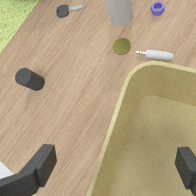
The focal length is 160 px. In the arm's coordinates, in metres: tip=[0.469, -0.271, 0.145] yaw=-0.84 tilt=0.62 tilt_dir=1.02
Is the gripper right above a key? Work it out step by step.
Key: at (65, 10)
Going straight down, the gripper lands at: (131, 146)
Error right in the picture ≈ -0.104 m
Error up in the picture ≈ 0.200 m
Picture right, in the arm's axes = (cos(yaw), sin(yaw)) = (cos(-0.84), sin(-0.84)) = (0.667, -0.745)
Picture up, in the arm's axes = (-sin(yaw), cos(yaw)) = (0.745, 0.667)
Move = error right · picture right + error up · picture up = -0.104 · (0.667, -0.745) + 0.200 · (0.745, 0.667) = (0.080, 0.211) m
Target = tip + move = (0.469, -0.271) + (0.080, 0.211) = (0.549, -0.060) m
Length of the move = √(0.080² + 0.211²) = 0.226 m
Lined up (within 0.02 m)? 0.226 ≥ 0.02, so no
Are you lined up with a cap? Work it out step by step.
Cap: at (29, 79)
Going straight down, the gripper lands at: (131, 146)
Error right in the picture ≈ -0.128 m
Error up in the picture ≈ 0.079 m
Picture right, in the arm's axes = (cos(yaw), sin(yaw)) = (cos(-0.84), sin(-0.84)) = (0.667, -0.745)
Picture up, in the arm's axes = (-sin(yaw), cos(yaw)) = (0.745, 0.667)
Move = error right · picture right + error up · picture up = -0.128 · (0.667, -0.745) + 0.079 · (0.745, 0.667) = (-0.027, 0.148) m
Target = tip + move = (0.469, -0.271) + (-0.027, 0.148) = (0.442, -0.123) m
Length of the move = √((-0.027)² + 0.148²) = 0.150 m
Lined up (within 0.02 m)? 0.150 ≥ 0.02, so no
